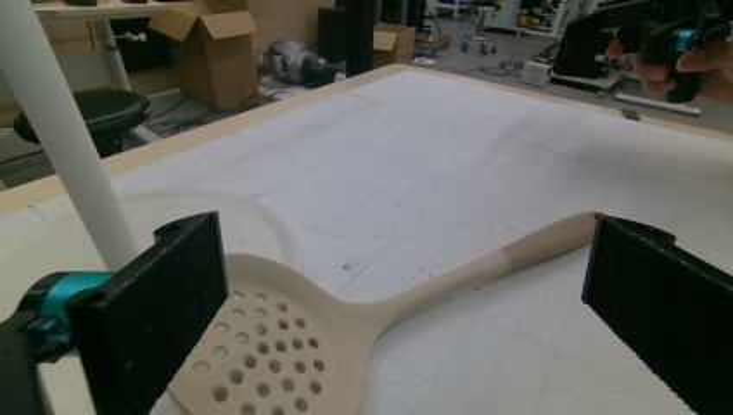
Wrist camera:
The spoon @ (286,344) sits 18.9 centimeters from the camera.
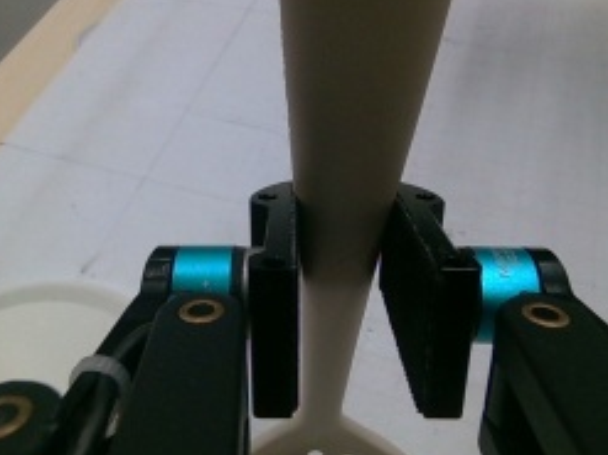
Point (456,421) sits 28.5 centimeters from the camera.
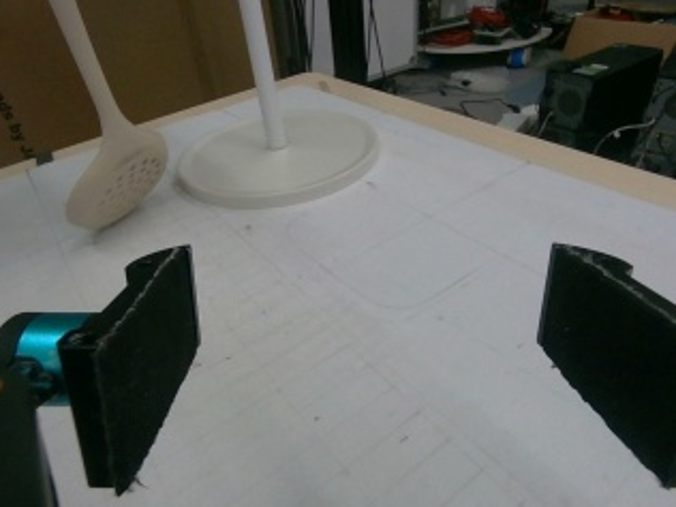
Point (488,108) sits 239.0 centimeters from the camera.
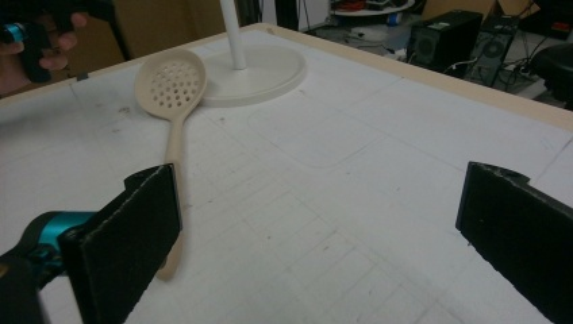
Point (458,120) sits 32.5 centimeters from the camera.
